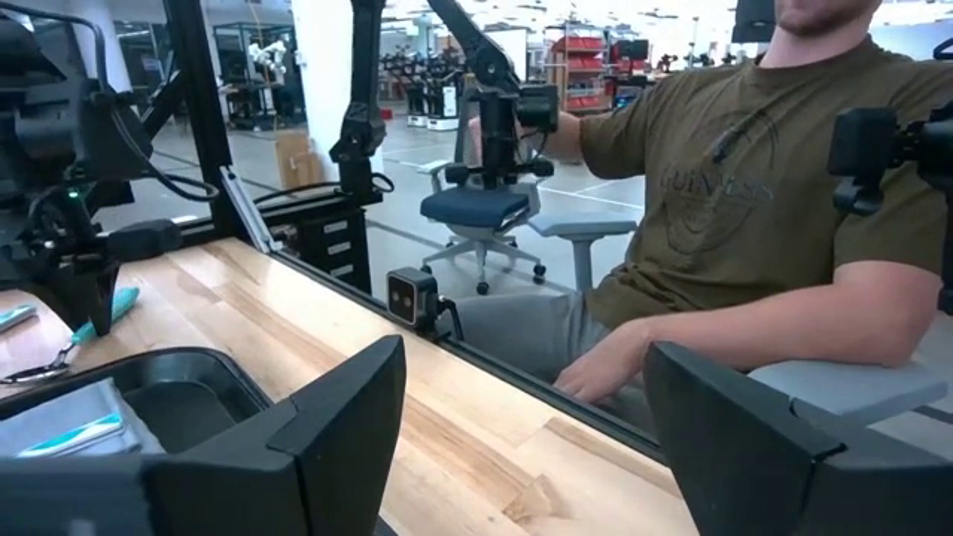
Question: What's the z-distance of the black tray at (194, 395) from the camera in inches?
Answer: 14.7

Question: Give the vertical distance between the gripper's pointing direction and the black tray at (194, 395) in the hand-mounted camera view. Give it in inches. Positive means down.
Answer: 6.4

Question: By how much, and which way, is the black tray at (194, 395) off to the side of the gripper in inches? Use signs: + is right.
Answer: -9.2

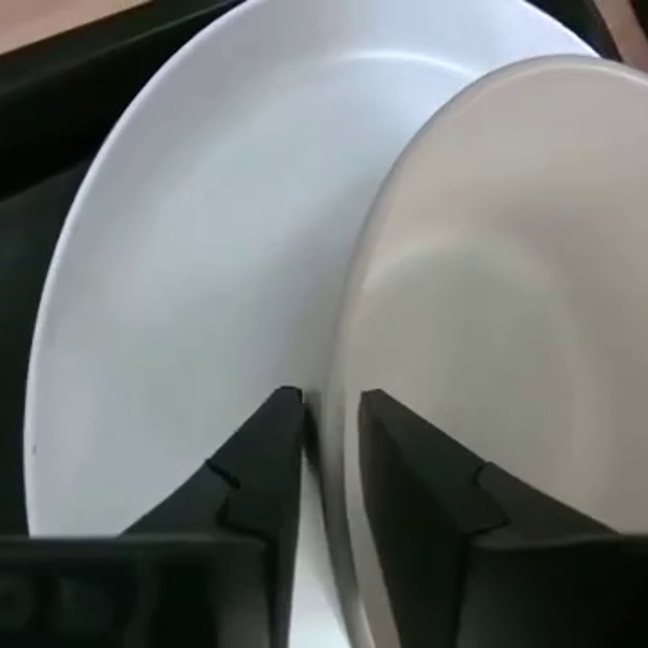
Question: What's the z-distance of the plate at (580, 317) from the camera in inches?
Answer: 7.3

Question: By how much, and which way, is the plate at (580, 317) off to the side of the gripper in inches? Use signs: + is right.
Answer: 3.3

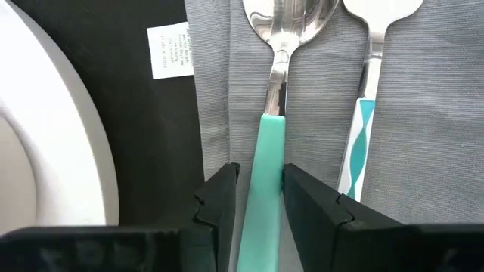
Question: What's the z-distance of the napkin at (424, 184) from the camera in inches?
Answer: 4.1

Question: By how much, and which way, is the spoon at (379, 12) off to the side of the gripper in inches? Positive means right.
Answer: 1.7

